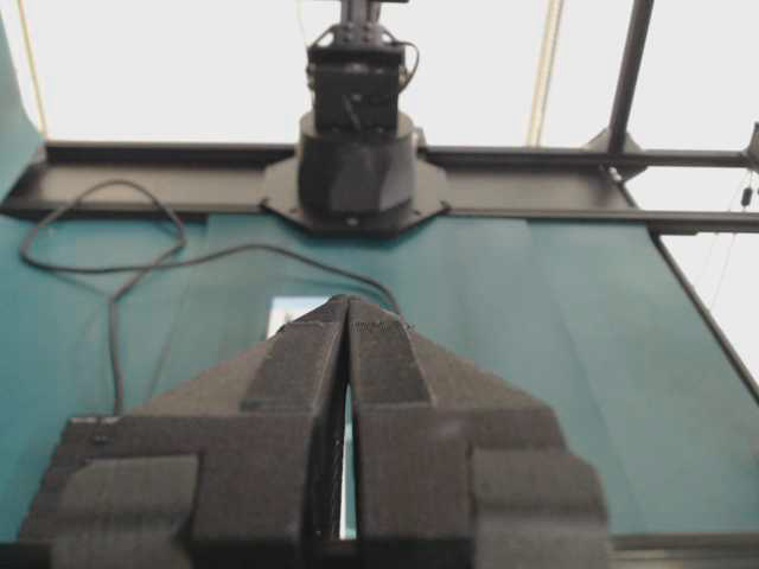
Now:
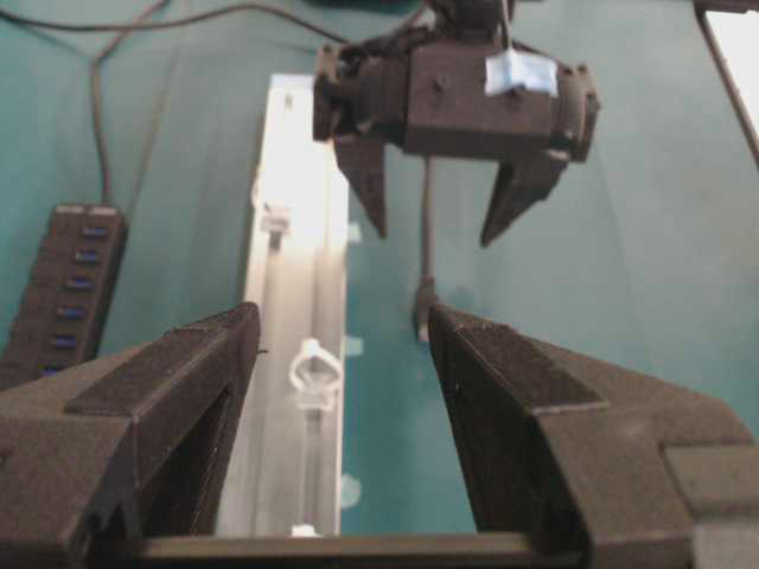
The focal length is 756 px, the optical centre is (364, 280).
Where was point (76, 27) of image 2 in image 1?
[98, 271]
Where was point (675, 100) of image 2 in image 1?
[642, 304]
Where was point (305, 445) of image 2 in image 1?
out of view
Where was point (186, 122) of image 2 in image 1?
[195, 344]
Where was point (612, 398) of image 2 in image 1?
on the gripper
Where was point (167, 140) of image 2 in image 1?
[177, 360]
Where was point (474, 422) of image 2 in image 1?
on the gripper
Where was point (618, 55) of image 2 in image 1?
[585, 270]
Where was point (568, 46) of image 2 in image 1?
[539, 266]
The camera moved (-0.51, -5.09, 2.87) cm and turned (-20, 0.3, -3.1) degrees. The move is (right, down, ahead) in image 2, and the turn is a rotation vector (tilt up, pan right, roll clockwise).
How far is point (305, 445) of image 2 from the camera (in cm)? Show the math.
In image 1: out of view, so can't triangulate
Depth by eye ~ 39.8 cm
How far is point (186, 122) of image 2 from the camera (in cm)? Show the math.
In image 1: (195, 344)
Lens distortion: small
With the camera's turn undone = (195, 344) rotated by (20, -0.3, 3.1) degrees = (189, 65)
Parallax in y = 65 - 122 = -57 px
Pixels from centre = 65 - 280 = -215 px
Depth = (focal length * move down - pixels from centre * move ahead) / parallax = (756 * (-5.09) - (-215) * 2.87) / (-57) = (-3848.04 - (-617.05)) / (-57) = -3230.99 / (-57) = 56.7 cm
